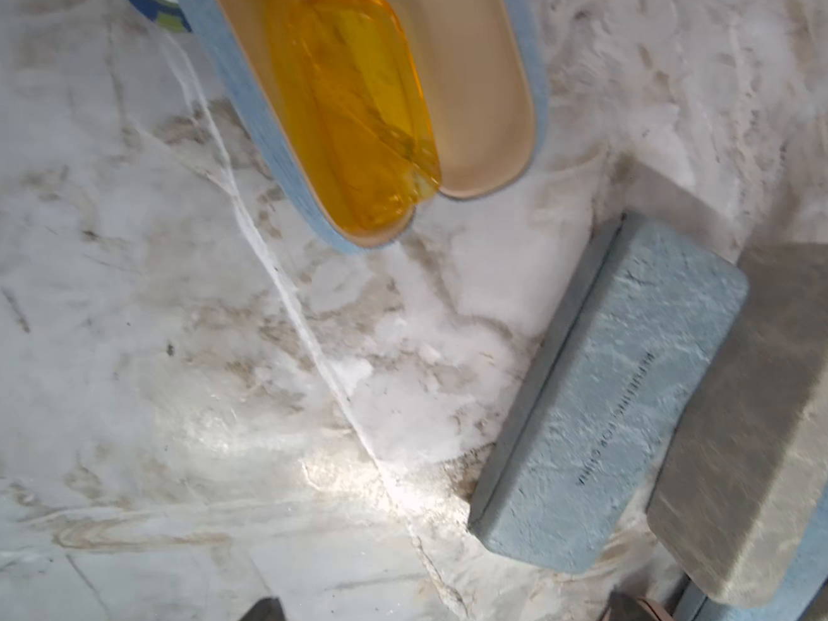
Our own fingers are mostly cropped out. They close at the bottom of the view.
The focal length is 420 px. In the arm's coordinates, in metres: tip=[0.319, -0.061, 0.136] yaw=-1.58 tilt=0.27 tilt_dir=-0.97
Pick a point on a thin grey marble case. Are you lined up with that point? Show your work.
Thin grey marble case: at (778, 409)
Going straight down, the gripper lands at: (390, 401)
Gap right in the image ≈ 0.170 m
Gap up in the image ≈ 0.003 m
Image right, in the arm's axes = (cos(yaw), sin(yaw)) = (cos(-1.58), sin(-1.58)) = (-0.009, -1.000)
Image up, in the arm's axes = (-sin(yaw), cos(yaw)) = (1.000, -0.009)
Move = gap right · image right + gap up · image up = 0.170 · (-0.009, -1.000) + 0.003 · (1.000, -0.009) = (0.001, -0.170) m
New position = tip + move = (0.319, -0.061) + (0.001, -0.170) = (0.320, -0.231) m
Length of the move = √(0.001² + (-0.170)²) = 0.170 m
Lined up (within 0.02 m)? 0.170 ≥ 0.02, so no
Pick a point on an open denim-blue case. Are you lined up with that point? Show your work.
Open denim-blue case: at (359, 122)
Going straight down, the gripper lands at: (390, 401)
Gap right in the image ≈ -0.008 m
Gap up in the image ≈ 0.113 m
Image right, in the arm's axes = (cos(yaw), sin(yaw)) = (cos(-1.58), sin(-1.58)) = (-0.009, -1.000)
Image up, in the arm's axes = (-sin(yaw), cos(yaw)) = (1.000, -0.009)
Move = gap right · image right + gap up · image up = -0.008 · (-0.009, -1.000) + 0.113 · (1.000, -0.009) = (0.113, 0.007) m
New position = tip + move = (0.319, -0.061) + (0.113, 0.007) = (0.432, -0.054) m
Length of the move = √(0.113² + 0.007²) = 0.113 m
Lined up (within 0.02 m)? 0.113 ≥ 0.02, so no
